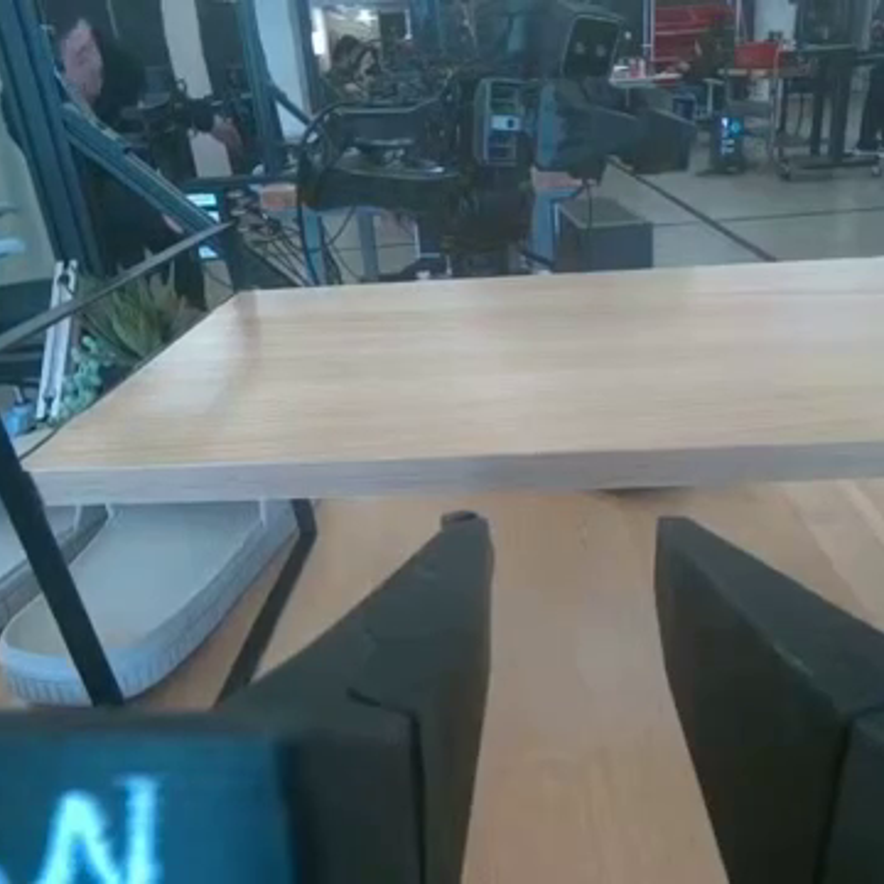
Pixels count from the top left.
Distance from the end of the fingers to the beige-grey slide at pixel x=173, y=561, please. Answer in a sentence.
The distance from the fingertips to the beige-grey slide at pixel x=173, y=561 is 366 millimeters.
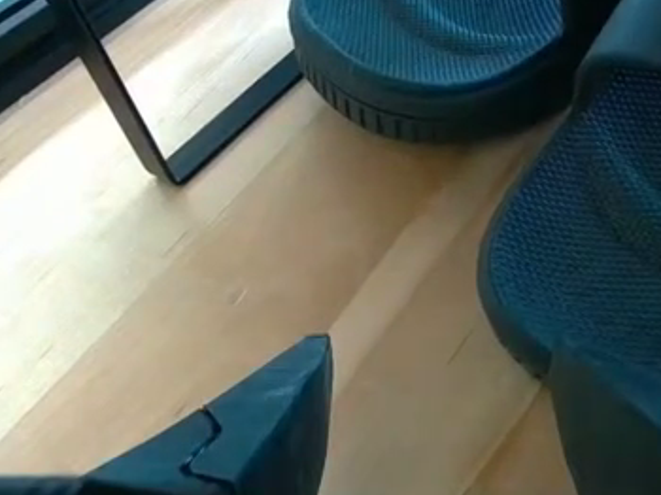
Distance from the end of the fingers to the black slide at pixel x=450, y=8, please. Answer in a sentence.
The distance from the fingertips to the black slide at pixel x=450, y=8 is 109 millimeters.
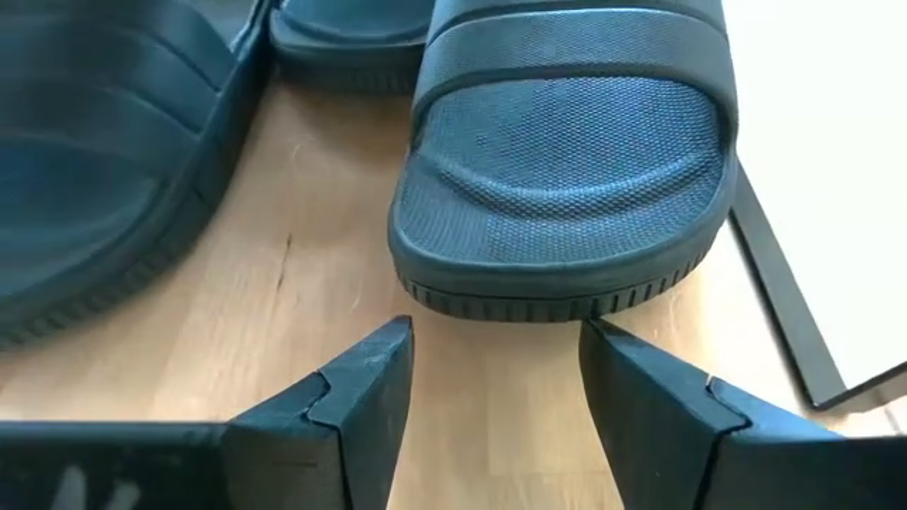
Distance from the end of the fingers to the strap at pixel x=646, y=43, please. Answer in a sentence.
The distance from the fingertips to the strap at pixel x=646, y=43 is 78 millimeters.
